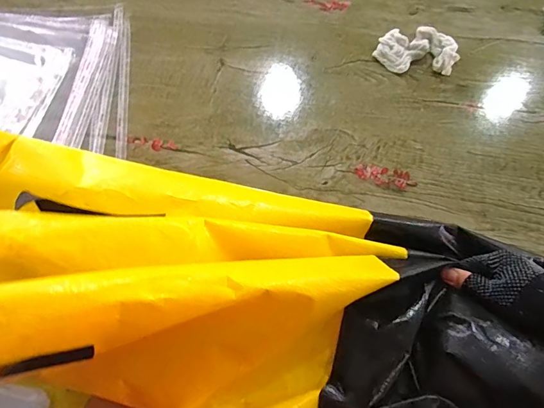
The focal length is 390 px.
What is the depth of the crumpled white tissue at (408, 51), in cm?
53.8
